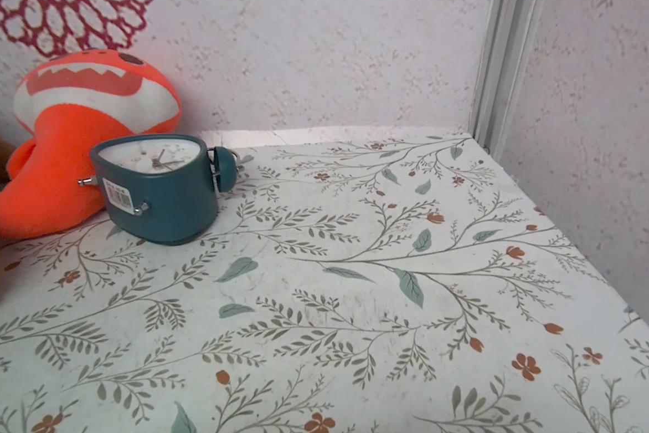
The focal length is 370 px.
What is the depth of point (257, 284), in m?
0.275
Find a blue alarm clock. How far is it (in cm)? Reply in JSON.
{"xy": [159, 178], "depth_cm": 27.1}
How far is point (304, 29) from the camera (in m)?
0.420
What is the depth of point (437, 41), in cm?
45.7
